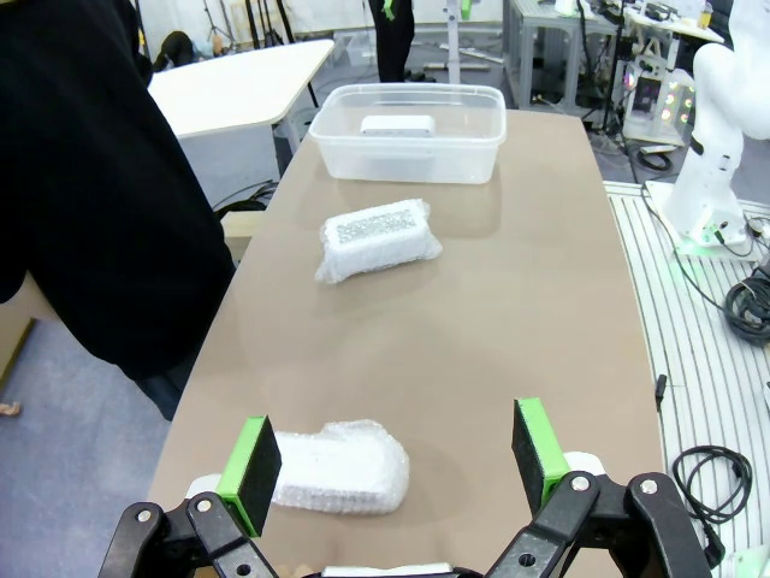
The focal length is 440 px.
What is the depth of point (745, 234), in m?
0.760
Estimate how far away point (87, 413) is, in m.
1.544
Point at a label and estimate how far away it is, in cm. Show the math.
Position in the image: (373, 224)
Edge pixels: (337, 235), (412, 217)
Span in pixels = sqrt((412 - 337)^2 + (235 - 217)^2) = 77 px
True span ≈ 10.8 cm
Distance from the camera = focal length * true span / span in pixels = 440 * 10.8 / 77 = 61.7 cm
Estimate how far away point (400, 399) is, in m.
0.498
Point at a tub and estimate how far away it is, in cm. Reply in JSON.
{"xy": [407, 158], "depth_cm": 69.4}
